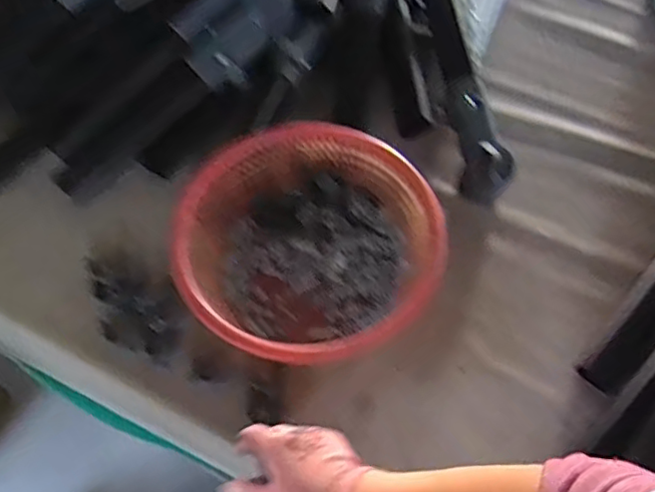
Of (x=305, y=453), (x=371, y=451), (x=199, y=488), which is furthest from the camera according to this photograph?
(x=199, y=488)

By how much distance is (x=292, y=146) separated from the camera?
2.615ft

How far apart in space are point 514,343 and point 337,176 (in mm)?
307

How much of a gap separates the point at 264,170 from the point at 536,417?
0.448 metres

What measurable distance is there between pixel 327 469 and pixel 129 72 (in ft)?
2.022

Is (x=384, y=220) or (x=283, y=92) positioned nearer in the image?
(x=384, y=220)

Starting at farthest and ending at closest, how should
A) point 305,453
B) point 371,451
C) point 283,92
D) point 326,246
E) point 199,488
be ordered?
point 199,488 → point 283,92 → point 326,246 → point 371,451 → point 305,453

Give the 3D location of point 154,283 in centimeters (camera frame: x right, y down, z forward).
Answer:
(-20.7, 4.7, 75.9)

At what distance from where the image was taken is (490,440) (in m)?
0.683

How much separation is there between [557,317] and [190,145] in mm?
540

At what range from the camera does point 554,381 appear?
0.710 metres

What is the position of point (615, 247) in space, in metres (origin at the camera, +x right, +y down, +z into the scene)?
(0.388, 0.003, 0.801)

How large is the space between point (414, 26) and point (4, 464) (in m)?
1.228

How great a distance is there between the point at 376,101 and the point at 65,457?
1.087 meters

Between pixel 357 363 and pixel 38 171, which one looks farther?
pixel 38 171

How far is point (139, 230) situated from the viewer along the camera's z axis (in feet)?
2.616

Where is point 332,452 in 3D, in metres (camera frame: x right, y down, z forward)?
(0.006, 0.186, 0.547)

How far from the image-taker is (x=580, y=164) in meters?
0.880

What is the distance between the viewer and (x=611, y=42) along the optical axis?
1003mm

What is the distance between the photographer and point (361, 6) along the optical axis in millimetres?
884

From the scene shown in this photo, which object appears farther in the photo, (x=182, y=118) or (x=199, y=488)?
(x=199, y=488)

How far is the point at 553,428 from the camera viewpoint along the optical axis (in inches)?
26.68

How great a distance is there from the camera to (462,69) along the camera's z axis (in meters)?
0.839
